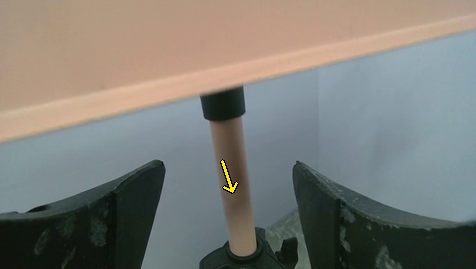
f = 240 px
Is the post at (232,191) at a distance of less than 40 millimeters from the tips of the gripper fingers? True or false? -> True.
